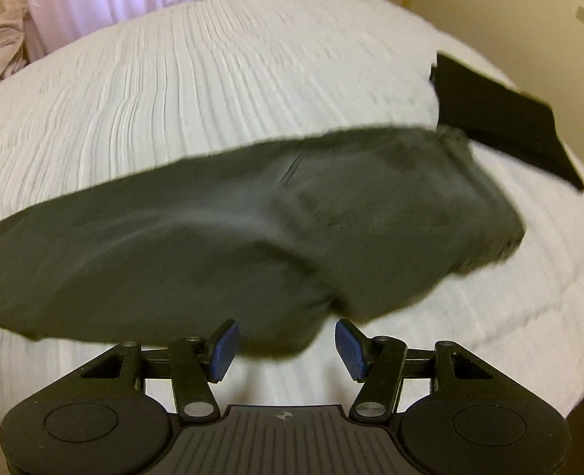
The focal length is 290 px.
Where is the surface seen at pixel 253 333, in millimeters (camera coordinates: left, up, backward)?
(30, -73, -215)

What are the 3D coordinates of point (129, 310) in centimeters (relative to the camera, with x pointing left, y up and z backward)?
(13.9, -6.0, -21.9)

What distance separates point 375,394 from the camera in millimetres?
63

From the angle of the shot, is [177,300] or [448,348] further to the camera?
[177,300]

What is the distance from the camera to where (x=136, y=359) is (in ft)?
0.240

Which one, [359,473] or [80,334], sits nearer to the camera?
[359,473]

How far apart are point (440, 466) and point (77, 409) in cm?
7.9

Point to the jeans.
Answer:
(215, 235)

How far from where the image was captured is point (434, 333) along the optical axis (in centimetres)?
22.2

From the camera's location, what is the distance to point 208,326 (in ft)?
0.712

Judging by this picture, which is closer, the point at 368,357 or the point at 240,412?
the point at 240,412

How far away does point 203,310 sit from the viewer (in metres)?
0.223

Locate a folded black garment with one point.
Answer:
(496, 117)

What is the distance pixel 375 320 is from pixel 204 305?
0.458 feet

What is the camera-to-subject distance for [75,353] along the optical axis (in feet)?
0.644

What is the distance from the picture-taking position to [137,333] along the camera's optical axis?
209mm

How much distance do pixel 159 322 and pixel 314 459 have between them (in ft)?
0.684

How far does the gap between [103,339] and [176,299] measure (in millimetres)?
79

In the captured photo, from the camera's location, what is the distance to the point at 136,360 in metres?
0.073
